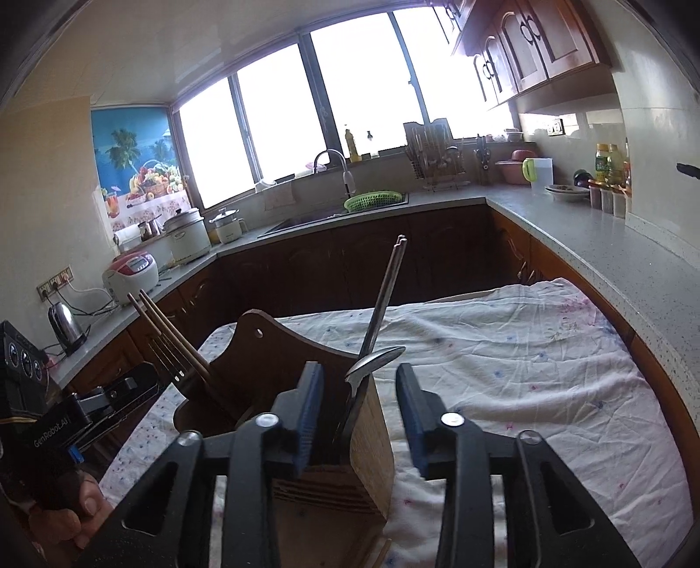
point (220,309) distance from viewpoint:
137.0 cm
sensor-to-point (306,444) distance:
7.8 cm
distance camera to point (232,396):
19.0 cm
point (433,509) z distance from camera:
17.2 cm
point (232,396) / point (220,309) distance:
134.8 cm
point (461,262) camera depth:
114.6 cm
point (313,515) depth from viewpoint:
18.9 cm
